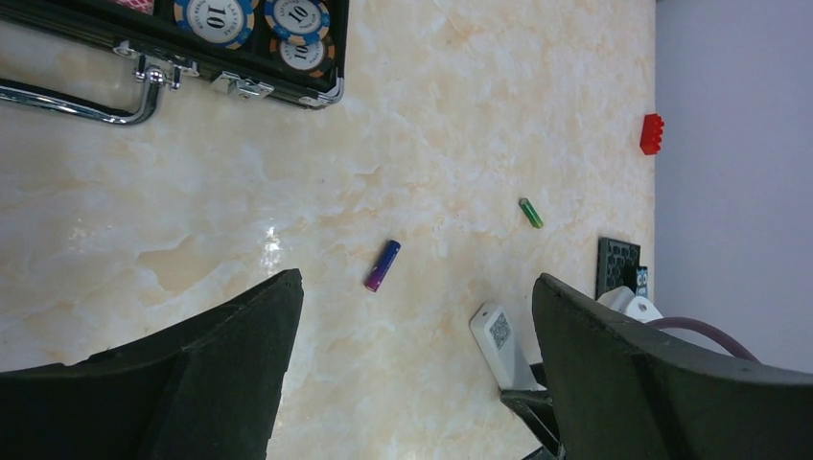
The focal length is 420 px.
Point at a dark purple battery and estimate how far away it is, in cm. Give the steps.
Location: (382, 265)
Endpoints: (369, 289), (395, 241)
Size in pixels = √((395 - 369)² + (289 - 241)²) = 55 px
True size ≈ 4.3 cm
Depth = focal length · true size / size in pixels = 420 · 4.3 / 55 = 32.8 cm
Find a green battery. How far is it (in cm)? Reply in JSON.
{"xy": [526, 206], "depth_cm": 46.3}
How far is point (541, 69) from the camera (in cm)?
49.1
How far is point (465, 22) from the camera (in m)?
0.399
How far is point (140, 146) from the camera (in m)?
0.222
